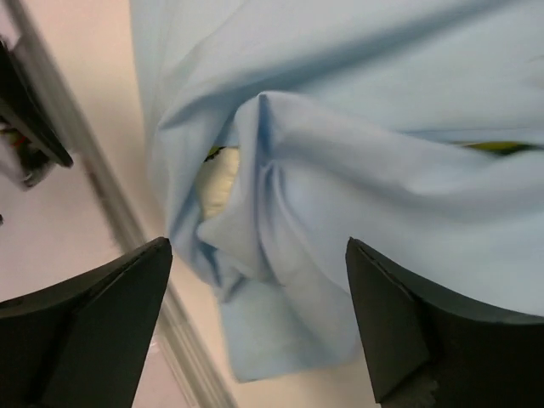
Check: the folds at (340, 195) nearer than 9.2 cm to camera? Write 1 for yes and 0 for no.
0

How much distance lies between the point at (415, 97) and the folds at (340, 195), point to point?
7 cm

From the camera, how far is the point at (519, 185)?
18 cm

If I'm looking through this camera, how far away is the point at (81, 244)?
45 cm

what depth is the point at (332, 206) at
21 cm

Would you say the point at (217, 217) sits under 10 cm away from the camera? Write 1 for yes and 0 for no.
0

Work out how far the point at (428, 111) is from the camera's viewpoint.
18 cm

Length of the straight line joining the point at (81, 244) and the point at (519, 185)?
48 cm

